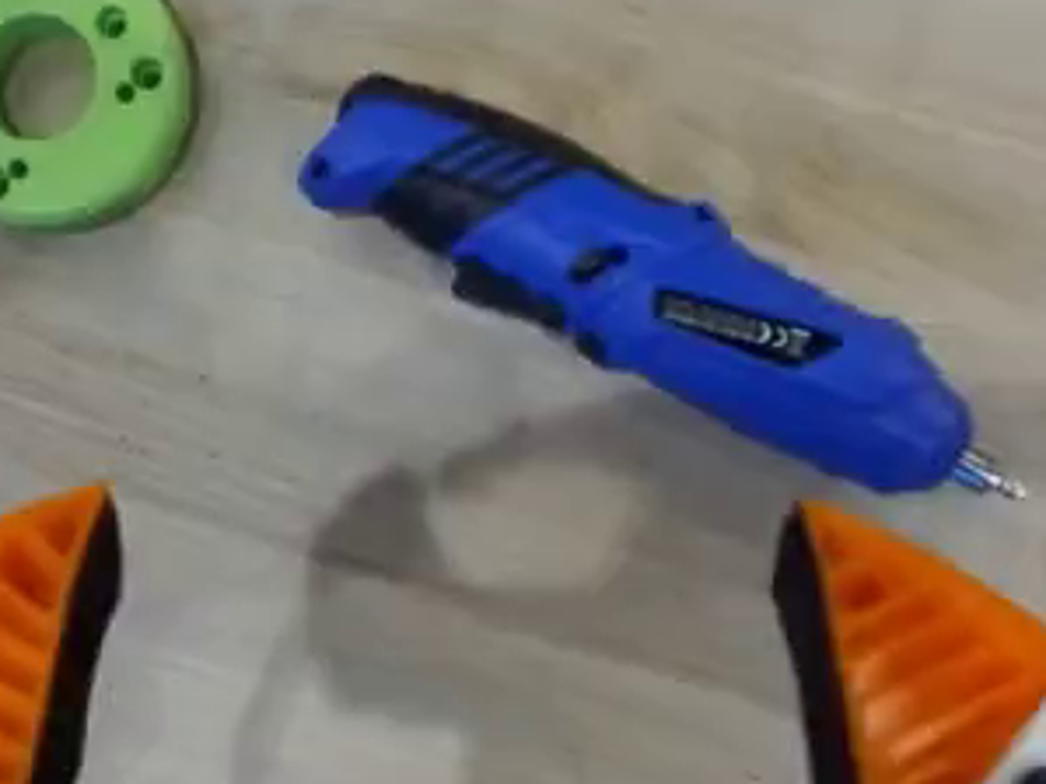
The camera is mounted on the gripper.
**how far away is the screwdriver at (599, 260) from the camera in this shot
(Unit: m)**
0.357 metres

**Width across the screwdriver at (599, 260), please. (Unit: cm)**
5.1 centimetres

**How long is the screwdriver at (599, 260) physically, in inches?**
7.8 inches

